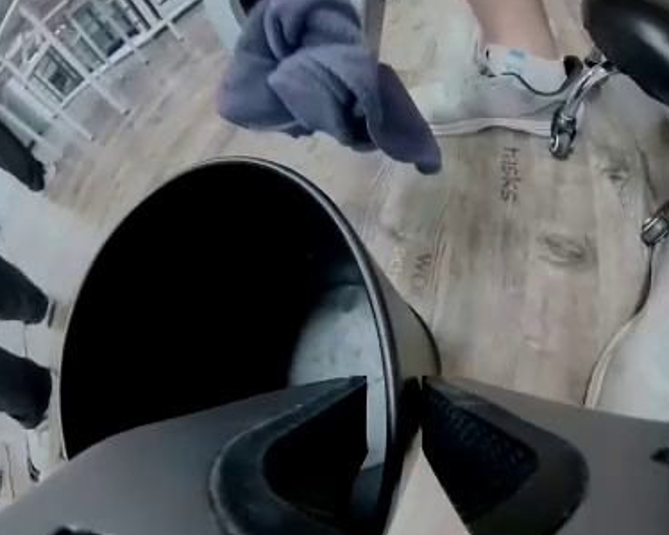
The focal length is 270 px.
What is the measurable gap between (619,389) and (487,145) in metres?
0.371

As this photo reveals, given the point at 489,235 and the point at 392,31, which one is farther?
the point at 392,31

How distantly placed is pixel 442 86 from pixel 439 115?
4.6 centimetres

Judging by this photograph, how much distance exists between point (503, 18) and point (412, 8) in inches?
22.37

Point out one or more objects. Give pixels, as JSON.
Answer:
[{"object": "black trash bin", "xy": [160, 324]}]

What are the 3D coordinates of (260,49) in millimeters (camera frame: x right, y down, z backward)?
(-38, -95, -100)

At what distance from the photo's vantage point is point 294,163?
0.487m

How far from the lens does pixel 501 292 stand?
28.1cm

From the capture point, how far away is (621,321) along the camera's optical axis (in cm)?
20.7

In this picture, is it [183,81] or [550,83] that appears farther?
[183,81]

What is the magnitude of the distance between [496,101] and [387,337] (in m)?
0.393

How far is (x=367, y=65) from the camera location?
8.3 centimetres

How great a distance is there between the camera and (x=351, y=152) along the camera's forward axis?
0.443 meters

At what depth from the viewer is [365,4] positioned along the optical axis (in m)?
0.083

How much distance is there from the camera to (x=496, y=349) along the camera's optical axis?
0.266 metres

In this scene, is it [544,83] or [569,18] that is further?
[569,18]

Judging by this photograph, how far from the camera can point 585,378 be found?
21.1cm

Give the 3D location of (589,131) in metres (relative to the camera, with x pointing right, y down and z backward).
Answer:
(0.402, -0.219, -0.280)
